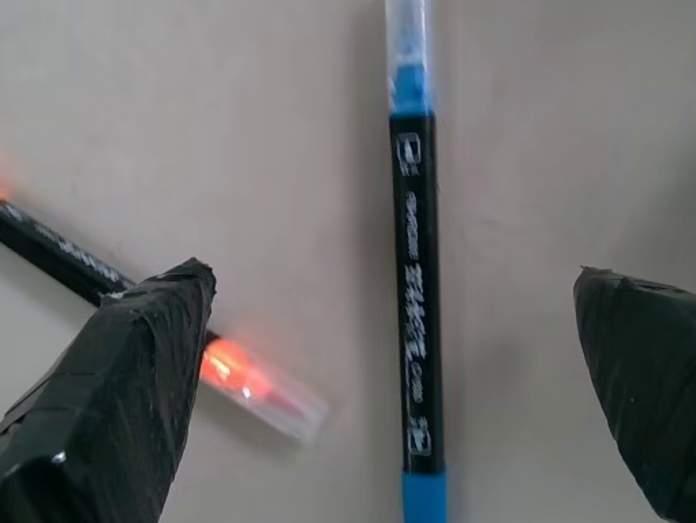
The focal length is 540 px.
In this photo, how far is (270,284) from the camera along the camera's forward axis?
0.130 meters

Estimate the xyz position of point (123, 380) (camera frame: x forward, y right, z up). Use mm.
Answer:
(63, -26, -14)

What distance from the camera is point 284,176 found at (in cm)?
12.7

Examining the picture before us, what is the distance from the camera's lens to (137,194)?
5.38 inches

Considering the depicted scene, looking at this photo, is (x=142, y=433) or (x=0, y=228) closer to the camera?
(x=142, y=433)

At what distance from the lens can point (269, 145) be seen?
127 mm

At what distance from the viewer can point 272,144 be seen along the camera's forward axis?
0.415ft

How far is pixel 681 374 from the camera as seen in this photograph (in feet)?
0.230

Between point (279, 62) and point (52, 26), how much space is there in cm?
6.5

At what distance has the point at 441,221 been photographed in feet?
0.389

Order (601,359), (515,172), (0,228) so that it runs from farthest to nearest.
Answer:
(0,228) > (515,172) > (601,359)

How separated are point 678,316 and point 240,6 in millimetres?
110

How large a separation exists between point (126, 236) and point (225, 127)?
4.0 centimetres

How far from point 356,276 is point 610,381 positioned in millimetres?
57

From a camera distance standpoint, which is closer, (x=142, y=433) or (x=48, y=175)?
(x=142, y=433)

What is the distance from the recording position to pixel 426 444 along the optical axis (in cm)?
12.2

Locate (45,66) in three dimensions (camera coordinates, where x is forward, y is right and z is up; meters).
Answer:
(0.139, -0.080, 0.052)

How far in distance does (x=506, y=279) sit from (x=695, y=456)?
53 millimetres

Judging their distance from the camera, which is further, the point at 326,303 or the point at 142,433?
the point at 326,303

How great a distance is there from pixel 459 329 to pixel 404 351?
0.51 inches

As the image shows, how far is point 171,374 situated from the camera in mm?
77

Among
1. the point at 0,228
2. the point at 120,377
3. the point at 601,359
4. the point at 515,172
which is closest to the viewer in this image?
the point at 120,377

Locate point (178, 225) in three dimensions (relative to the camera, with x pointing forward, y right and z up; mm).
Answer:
(135, -43, 9)
